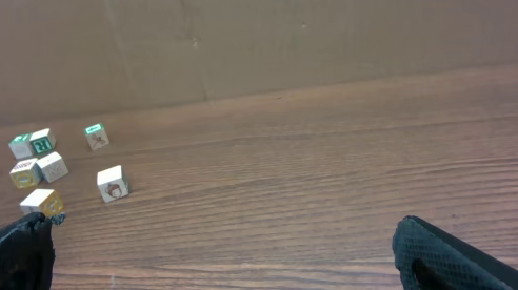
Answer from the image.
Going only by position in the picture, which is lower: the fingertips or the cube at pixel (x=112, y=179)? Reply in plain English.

In the picture, the fingertips appear lower than the cube at pixel (x=112, y=179).

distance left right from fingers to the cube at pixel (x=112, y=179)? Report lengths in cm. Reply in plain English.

The side offset from the fingertips to the cube at pixel (x=112, y=179) works out to 14.9 cm left.

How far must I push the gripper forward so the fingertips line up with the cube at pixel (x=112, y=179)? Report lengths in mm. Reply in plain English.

Looking down the gripper's axis, the fingertips are behind the cube at pixel (x=112, y=179) by 272 mm.

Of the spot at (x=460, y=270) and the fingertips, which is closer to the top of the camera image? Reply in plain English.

The fingertips are closer to the top edge than the spot at (x=460, y=270).

